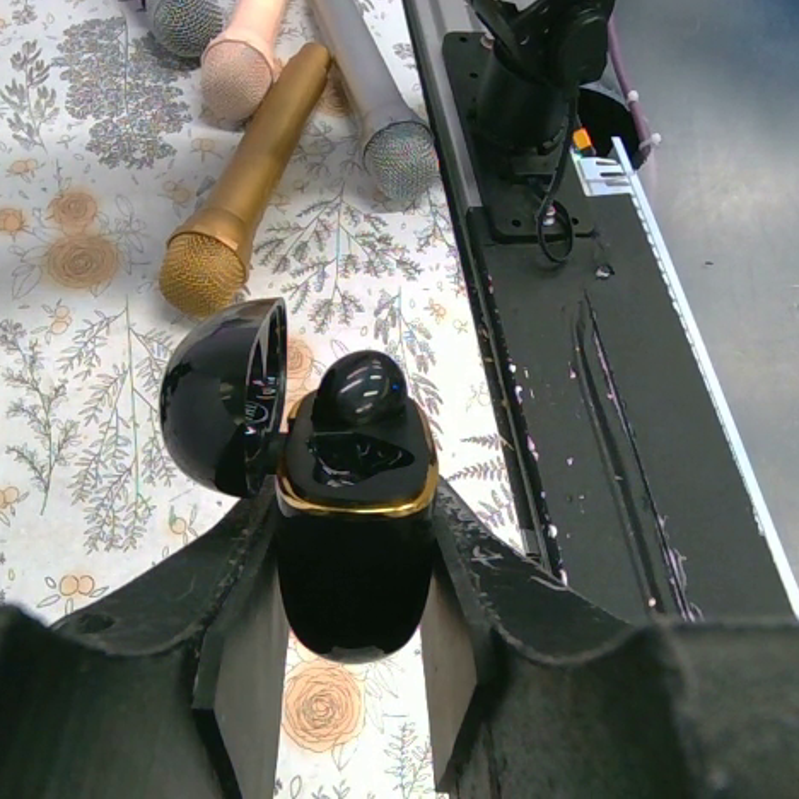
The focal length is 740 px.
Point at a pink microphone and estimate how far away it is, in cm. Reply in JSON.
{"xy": [238, 60], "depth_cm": 47.6}
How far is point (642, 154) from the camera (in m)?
0.528
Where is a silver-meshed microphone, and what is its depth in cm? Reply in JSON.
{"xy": [400, 154], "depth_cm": 45.9}
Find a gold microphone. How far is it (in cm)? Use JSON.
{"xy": [209, 244], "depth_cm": 40.1}
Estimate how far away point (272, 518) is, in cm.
10.8
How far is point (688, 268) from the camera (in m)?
0.487
